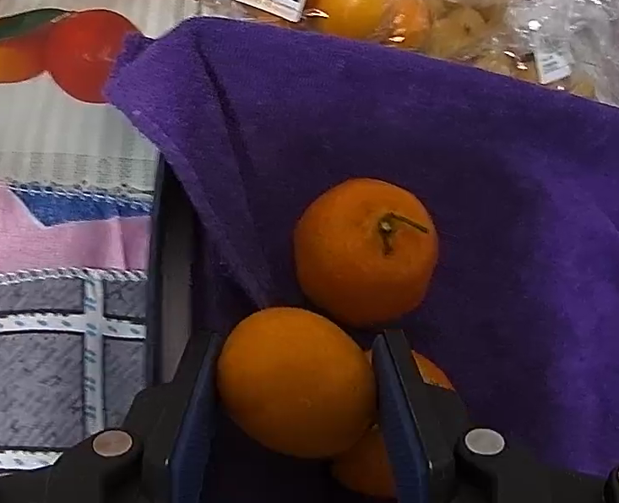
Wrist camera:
the stemmed mandarin at (363, 251) camera distance:
5.4 inches.
the round orange mandarin at (297, 384) depth value:
4.1 inches.
the stemmed mandarin at (363, 251) to pixel (75, 284) dist:
3.3 inches.
deeper of pixel (75, 284) and pixel (445, 170):
Pixel (445, 170).
pixel (385, 239) vs pixel (62, 493) nearer:
Pixel (62, 493).
